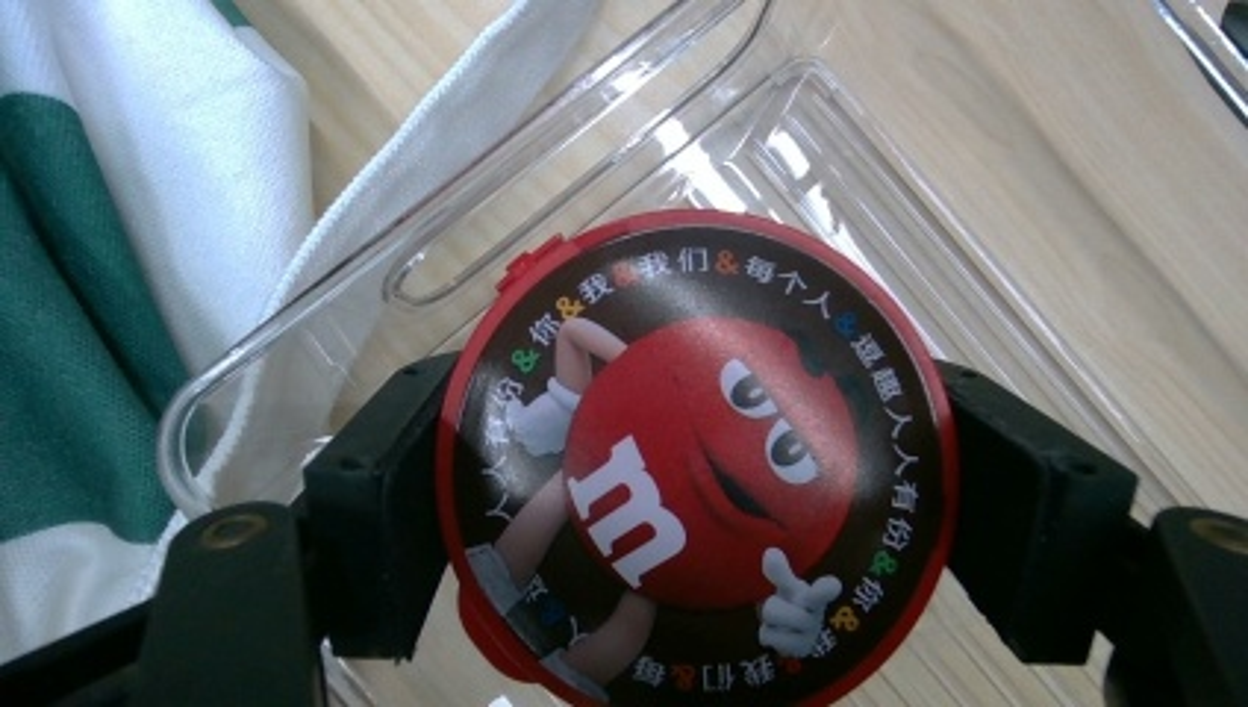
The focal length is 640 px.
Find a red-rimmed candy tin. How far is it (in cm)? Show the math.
Pixel: (699, 469)
Edge pixels: (440, 456), (952, 456)
Size in the image = 952 − 440 = 512 px
True size ≈ 5.5 cm
Depth = focal length × true size / size in the image = 640 × 5.5 / 512 = 6.9 cm
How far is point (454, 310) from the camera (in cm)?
16.3
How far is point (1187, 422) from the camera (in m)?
0.171
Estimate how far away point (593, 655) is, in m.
0.066
